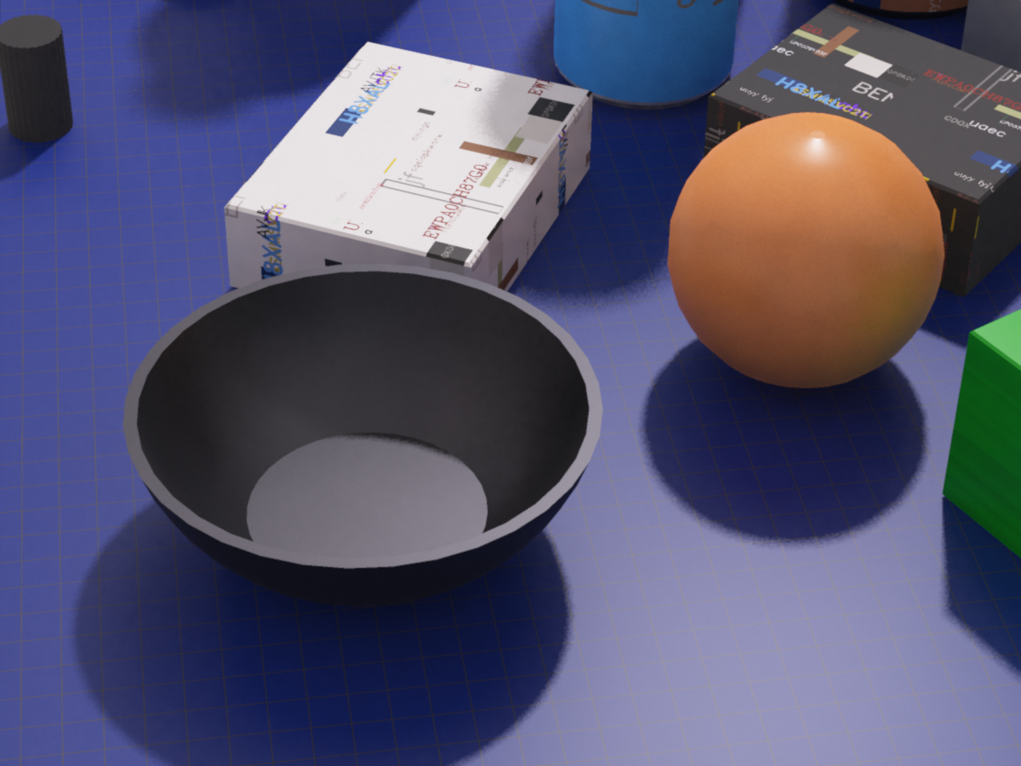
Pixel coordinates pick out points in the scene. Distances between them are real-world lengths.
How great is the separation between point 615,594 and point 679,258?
87mm

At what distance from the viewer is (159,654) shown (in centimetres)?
51.9

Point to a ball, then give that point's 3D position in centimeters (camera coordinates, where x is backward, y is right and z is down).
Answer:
(806,250), at (-54.9, 6.8, -3.0)

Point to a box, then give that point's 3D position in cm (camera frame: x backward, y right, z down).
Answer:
(414, 172), at (-62.0, -2.5, -5.5)

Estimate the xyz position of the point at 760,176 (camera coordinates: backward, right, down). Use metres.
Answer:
(-0.556, 0.058, -0.048)

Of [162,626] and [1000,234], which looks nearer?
[162,626]

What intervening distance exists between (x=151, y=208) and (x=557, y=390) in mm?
156

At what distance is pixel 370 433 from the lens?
572 millimetres

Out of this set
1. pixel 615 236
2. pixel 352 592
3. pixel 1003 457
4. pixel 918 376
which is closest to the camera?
pixel 352 592

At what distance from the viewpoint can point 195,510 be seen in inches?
21.02

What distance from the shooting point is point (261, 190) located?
61.2 cm

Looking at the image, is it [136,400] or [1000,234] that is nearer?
[136,400]

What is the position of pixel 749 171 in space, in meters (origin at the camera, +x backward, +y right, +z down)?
(-0.559, 0.056, -0.049)

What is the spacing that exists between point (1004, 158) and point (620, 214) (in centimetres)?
10.4

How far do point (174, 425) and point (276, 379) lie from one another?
3.3 centimetres

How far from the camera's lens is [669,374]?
1.961 ft

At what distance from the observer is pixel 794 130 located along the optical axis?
0.564m

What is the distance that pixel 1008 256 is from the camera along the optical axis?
0.639 meters

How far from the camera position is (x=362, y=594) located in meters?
0.502
